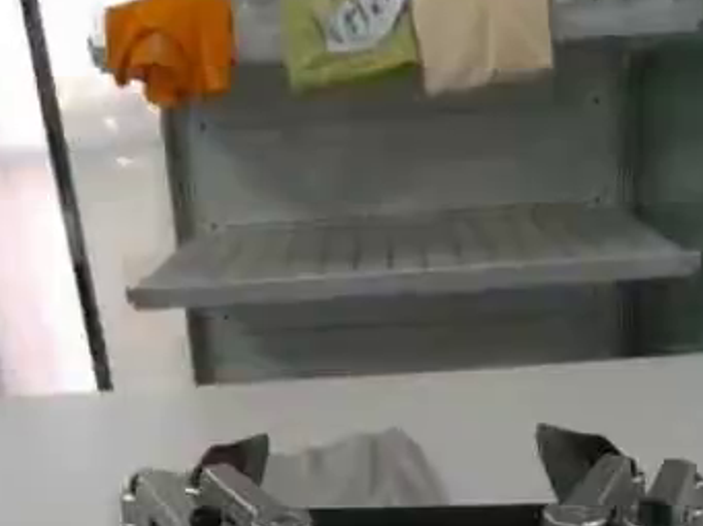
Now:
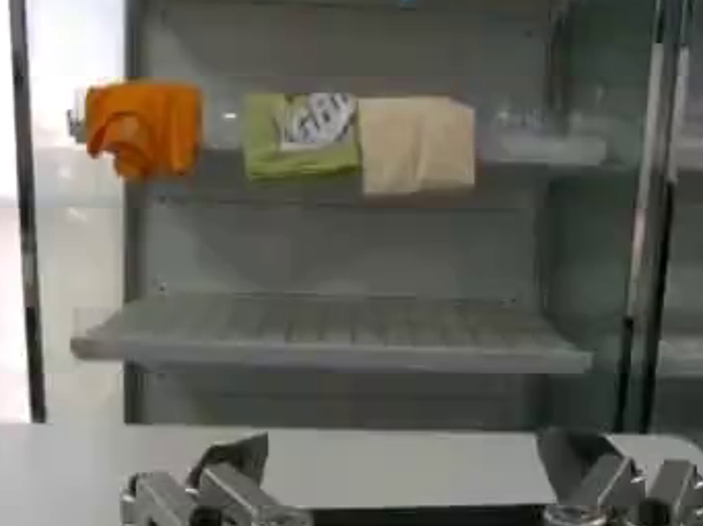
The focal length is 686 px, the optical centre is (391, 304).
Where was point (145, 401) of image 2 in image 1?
[212, 344]
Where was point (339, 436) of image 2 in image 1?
[440, 382]
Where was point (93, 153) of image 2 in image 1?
[121, 83]
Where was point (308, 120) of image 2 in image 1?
[355, 15]
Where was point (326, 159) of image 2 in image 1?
[380, 59]
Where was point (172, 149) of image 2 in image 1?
[206, 67]
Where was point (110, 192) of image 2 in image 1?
[144, 127]
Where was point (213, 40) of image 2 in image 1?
out of view
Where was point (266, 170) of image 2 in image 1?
[313, 78]
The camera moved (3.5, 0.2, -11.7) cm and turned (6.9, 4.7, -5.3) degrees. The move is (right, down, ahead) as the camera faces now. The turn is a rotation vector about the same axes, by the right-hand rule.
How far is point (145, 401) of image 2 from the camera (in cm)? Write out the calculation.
In image 1: (212, 344)
Lens distortion: small
Without the rotation = (212, 344) rotated by (-6.9, -4.7, 5.3) degrees = (141, 410)
Disparity in y = 410 - 401 = 9 px, too small to triangulate
Depth by eye ~ 154.7 cm
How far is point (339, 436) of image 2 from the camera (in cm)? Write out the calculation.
In image 1: (440, 382)
Lens distortion: small
Without the rotation = (440, 382) rotated by (-6.9, -4.7, 5.3) degrees = (373, 469)
Disparity in x = 373 - 339 = 34 px
Pixels from centre = 373 - 391 = -18 px
Depth = (focal length * move right - pixels from centre * move ahead) / disparity = (686 * 3.5 - (-18) * (-11.7)) / 34 = (2401 - 210.6) / 34 = 2190.4 / 34 = 64.4 cm
